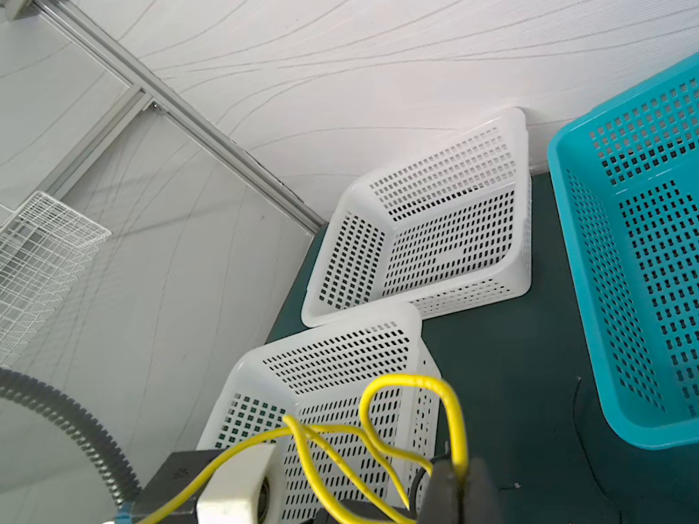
Estimate the depth separation of the point at x=355, y=84 relative to the point at x=564, y=395. [cm]
Answer: 22.9 cm
Work out how far the point at x=386, y=123 is from the camera's viewpoint. [cm]
Answer: 70.1 cm
I'm trying to tell which is farther from the camera, the point at x=252, y=140 or the point at x=680, y=519.
Answer: the point at x=252, y=140
Depth estimate for the point at x=396, y=312, please. [cm]
Answer: 52.4 cm
Find the distance between the point at x=157, y=352 and the camera. [cm]
Answer: 84.1 cm
Can you estimate how far the point at x=680, y=519 is from the point at x=157, y=352, in cm?
Answer: 77.2 cm
